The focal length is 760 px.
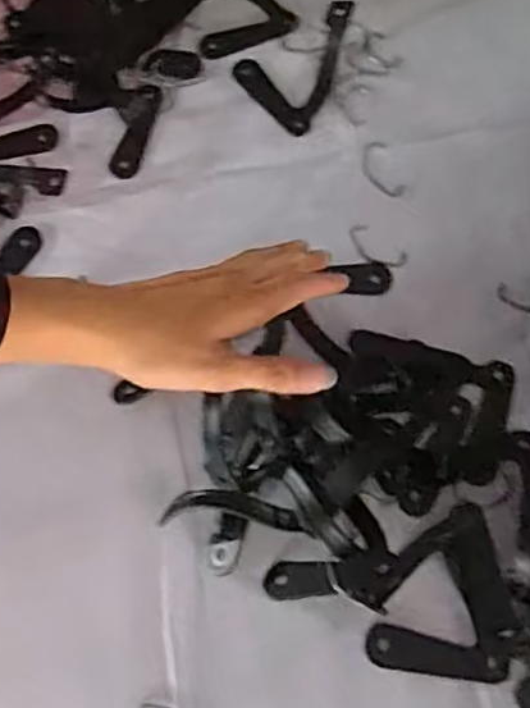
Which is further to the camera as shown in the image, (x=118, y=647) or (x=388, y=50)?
(x=388, y=50)

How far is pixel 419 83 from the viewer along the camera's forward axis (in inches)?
20.72

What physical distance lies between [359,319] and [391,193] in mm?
98

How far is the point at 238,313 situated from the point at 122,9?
0.29 metres

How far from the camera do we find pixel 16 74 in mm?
515

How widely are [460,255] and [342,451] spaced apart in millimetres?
154

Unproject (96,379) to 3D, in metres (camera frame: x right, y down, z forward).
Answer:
(-0.099, 0.015, 0.451)

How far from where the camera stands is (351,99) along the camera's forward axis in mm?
523

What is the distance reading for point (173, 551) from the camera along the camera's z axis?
42.4 centimetres

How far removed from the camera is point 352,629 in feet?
1.36

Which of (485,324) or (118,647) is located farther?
(485,324)

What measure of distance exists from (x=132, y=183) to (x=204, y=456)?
19.0cm

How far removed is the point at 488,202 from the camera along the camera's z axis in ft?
1.64

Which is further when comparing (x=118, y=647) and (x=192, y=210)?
(x=192, y=210)

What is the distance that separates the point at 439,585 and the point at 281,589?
86 mm

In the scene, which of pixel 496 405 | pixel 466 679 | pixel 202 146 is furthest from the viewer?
pixel 202 146

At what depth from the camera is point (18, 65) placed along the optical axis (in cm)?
51.6

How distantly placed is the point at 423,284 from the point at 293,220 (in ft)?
0.31

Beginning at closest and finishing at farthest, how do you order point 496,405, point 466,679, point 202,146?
point 466,679 < point 496,405 < point 202,146

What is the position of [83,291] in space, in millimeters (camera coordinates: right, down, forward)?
(-86, -30, 361)

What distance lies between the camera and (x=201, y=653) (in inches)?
16.24

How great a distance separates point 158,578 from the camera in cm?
42.2

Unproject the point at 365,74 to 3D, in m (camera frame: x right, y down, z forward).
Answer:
(0.072, -0.199, 0.529)
